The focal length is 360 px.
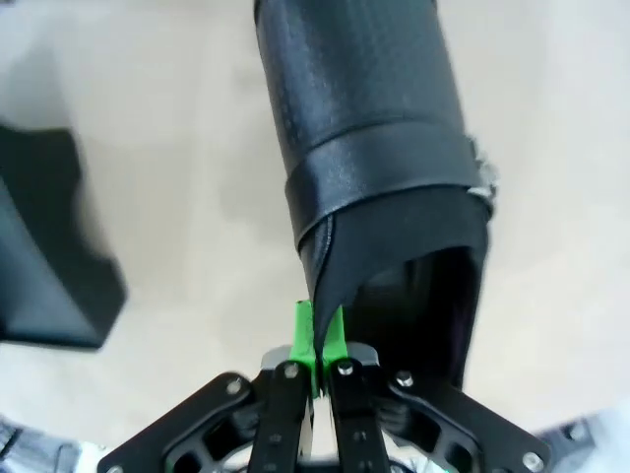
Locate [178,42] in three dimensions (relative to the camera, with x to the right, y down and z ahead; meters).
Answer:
(-0.097, -0.143, 0.210)

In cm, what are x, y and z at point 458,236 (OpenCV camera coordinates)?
(4.7, -0.3, 11.2)

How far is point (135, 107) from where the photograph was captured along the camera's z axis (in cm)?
23.1

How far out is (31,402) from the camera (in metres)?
0.40

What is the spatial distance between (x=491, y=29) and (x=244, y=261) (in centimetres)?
26.2

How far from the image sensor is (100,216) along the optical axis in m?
0.27

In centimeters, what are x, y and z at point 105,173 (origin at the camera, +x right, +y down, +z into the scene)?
(-17.3, -5.9, 25.3)

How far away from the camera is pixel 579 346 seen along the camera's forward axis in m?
0.32

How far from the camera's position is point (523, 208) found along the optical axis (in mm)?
257

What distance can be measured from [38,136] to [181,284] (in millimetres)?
173

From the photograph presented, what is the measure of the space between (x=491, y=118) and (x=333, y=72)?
171mm

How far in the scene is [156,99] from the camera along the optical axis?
0.23 metres

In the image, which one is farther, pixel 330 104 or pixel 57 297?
pixel 57 297

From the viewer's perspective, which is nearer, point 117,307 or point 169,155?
point 169,155

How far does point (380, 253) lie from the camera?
0.11 meters

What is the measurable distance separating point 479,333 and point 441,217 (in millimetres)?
250

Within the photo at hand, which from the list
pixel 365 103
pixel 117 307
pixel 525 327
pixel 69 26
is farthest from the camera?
pixel 525 327

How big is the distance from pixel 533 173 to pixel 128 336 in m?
0.41

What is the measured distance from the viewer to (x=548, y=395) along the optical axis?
0.35m

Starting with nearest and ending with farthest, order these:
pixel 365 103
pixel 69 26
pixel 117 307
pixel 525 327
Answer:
pixel 365 103
pixel 69 26
pixel 117 307
pixel 525 327

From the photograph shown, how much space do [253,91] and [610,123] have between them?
0.30m

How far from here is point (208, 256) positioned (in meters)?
0.28

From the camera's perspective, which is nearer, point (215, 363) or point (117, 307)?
point (117, 307)
